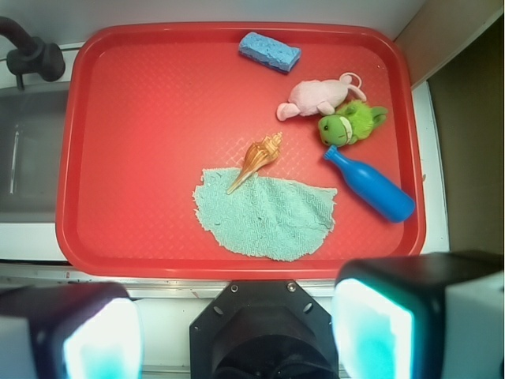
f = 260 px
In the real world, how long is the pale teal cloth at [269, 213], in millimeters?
Approx. 158 millimeters.
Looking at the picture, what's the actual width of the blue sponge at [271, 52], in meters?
Approx. 0.033 meters.
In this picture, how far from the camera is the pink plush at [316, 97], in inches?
Approx. 10.9 inches.
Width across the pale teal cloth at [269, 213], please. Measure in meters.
Approx. 0.089 meters.
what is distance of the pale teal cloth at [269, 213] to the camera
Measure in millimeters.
Approx. 293 millimeters.
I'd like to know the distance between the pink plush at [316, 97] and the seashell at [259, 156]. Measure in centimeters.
Approx. 8.9 centimeters.
